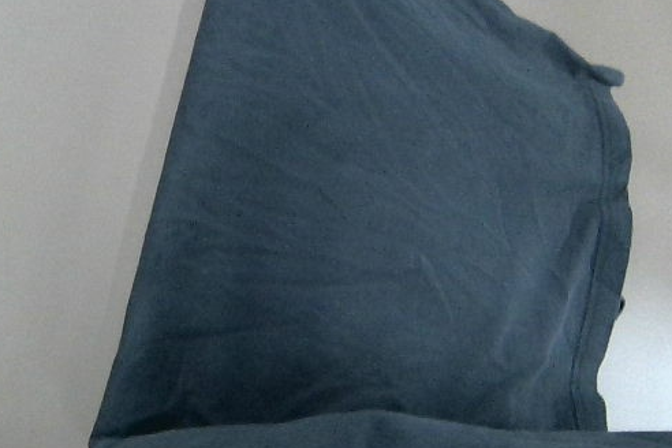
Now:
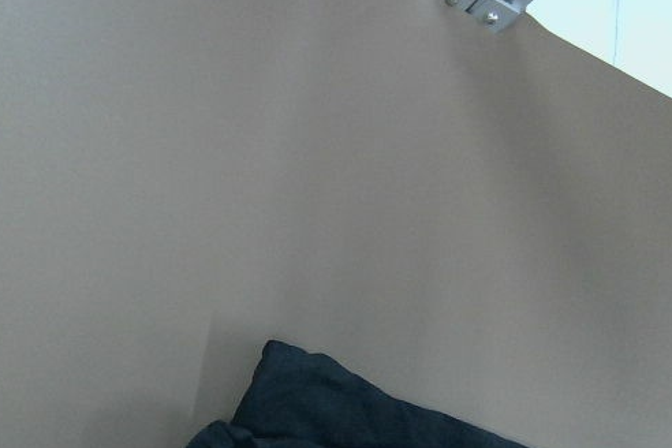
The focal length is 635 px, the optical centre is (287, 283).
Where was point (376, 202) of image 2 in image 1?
out of view
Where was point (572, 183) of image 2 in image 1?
out of view
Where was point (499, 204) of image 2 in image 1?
out of view
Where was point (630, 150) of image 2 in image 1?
out of view
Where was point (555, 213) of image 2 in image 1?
out of view
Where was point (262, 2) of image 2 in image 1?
out of view
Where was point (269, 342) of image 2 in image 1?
out of view
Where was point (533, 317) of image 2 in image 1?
out of view
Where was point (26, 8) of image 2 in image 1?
out of view
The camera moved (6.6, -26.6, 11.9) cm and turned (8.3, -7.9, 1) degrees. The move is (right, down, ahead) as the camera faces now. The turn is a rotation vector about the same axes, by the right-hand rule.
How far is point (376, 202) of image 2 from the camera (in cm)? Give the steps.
In image 1: out of view, so can't triangulate
Depth: about 37.7 cm
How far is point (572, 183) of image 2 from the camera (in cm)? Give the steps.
In image 1: out of view, so can't triangulate
Depth: about 45.2 cm
